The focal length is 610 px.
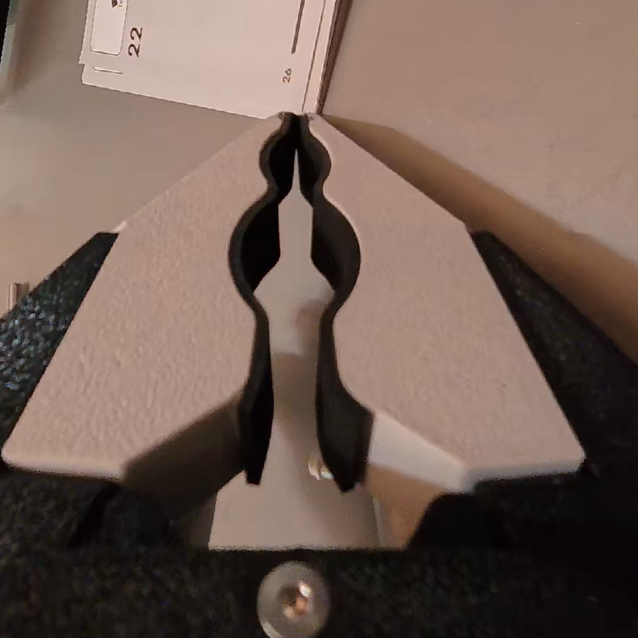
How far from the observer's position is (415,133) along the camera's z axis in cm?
13.2

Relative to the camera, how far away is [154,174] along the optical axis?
178 mm

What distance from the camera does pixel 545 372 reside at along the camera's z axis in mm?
79

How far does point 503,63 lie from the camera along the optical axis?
0.120 metres

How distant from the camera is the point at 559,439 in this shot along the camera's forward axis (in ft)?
0.239

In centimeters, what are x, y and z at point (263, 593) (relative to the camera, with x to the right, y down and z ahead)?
(-0.5, 2.2, 5.7)

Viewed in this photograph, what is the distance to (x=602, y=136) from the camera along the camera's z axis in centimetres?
11.1

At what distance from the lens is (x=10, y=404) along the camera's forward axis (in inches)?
2.88

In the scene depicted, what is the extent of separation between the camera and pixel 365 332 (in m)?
0.083

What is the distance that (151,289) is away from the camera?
8.6cm
